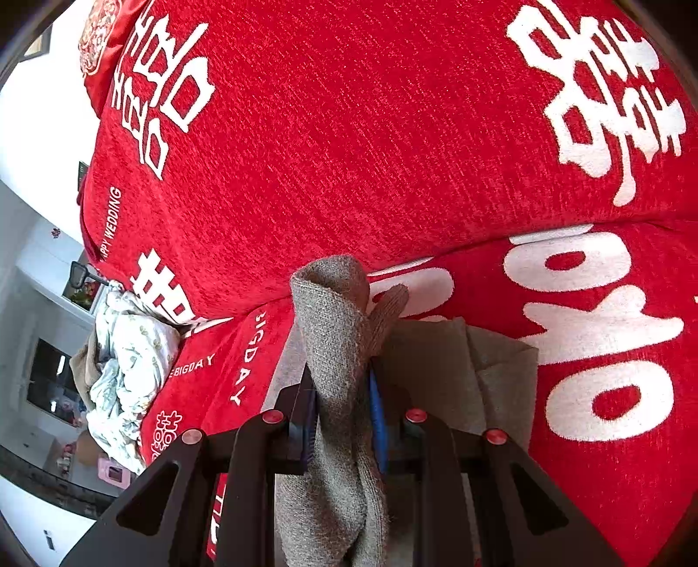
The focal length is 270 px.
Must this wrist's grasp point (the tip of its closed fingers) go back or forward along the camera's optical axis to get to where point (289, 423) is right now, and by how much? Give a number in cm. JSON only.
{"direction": "back", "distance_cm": 5.1}

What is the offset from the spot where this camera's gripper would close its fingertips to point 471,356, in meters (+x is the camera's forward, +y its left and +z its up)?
(0.064, -0.102, -0.010)

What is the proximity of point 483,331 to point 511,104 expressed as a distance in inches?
7.01

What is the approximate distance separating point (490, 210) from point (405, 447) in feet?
0.646

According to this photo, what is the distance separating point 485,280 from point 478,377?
10.2 cm

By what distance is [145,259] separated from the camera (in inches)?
20.31

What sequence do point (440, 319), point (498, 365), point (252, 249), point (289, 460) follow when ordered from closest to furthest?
point (289, 460) < point (498, 365) < point (440, 319) < point (252, 249)

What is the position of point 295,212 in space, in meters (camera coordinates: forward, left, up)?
(0.250, 0.045, 0.084)

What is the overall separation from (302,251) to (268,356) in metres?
0.183

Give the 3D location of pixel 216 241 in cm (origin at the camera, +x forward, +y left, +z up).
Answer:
(32.3, 16.7, 7.5)

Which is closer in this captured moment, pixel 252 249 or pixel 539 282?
pixel 539 282

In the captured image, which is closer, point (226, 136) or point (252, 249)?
point (226, 136)

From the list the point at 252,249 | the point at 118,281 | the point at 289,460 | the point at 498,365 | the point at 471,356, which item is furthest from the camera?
the point at 118,281

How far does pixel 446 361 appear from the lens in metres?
0.203

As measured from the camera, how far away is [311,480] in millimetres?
97

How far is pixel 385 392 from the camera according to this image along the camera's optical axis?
0.300 ft

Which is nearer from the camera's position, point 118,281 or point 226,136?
point 226,136

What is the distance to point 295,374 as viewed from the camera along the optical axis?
0.241m

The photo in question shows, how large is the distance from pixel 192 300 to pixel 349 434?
53.3 cm

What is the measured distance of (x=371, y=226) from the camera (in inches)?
9.40

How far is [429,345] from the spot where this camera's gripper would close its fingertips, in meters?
0.119

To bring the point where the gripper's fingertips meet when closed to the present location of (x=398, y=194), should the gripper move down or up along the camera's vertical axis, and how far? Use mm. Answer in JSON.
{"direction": "up", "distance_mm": 120}

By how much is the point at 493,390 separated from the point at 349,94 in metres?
0.237

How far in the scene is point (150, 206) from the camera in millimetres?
374

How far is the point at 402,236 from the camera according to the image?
0.799 ft

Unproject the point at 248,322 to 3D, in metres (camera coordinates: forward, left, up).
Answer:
(0.506, 0.184, -0.047)

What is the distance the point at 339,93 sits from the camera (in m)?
0.156
